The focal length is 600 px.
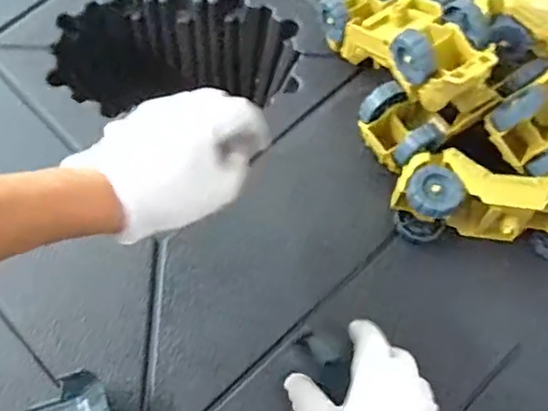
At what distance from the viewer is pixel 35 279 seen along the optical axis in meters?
0.466

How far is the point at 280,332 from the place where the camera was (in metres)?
0.463

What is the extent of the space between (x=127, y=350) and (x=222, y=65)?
1.062 ft

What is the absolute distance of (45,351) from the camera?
0.456 meters

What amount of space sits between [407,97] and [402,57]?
4.3 centimetres

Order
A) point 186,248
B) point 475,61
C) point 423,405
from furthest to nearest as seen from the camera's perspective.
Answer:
1. point 186,248
2. point 475,61
3. point 423,405

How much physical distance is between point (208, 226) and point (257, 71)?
21.7cm

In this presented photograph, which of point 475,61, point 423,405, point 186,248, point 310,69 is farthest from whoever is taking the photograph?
point 310,69

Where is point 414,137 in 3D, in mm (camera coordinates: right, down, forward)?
(107, -51, 469)

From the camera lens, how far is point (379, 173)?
20.22 inches

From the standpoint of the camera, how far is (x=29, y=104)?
1.805 feet

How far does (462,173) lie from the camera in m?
0.462

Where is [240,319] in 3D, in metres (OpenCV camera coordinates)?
(-0.027, 0.090, 0.468)

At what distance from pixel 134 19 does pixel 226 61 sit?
10.0 centimetres

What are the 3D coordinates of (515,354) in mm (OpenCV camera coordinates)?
(186, 115, 461)

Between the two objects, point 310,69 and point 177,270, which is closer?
point 177,270

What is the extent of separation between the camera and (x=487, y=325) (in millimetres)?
470

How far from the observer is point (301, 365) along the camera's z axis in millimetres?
450

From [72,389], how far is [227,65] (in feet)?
1.201

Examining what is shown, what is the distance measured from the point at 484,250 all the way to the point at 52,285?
0.350m

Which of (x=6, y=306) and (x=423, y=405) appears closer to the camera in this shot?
(x=423, y=405)

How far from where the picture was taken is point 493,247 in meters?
0.499

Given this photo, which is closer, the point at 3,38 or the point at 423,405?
the point at 423,405
